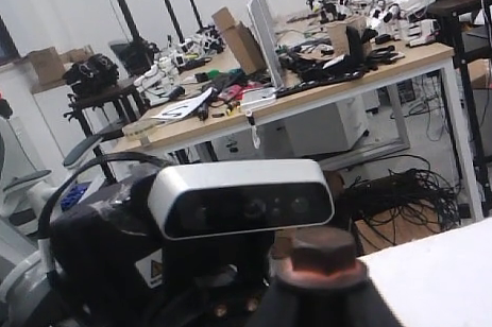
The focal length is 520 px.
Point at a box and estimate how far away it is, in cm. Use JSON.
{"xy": [48, 65], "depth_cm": 427.4}
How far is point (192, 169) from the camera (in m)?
0.207
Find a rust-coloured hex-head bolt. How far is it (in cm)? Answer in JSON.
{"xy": [322, 261], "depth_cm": 10.2}
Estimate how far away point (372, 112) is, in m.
3.698
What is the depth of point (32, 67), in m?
4.251
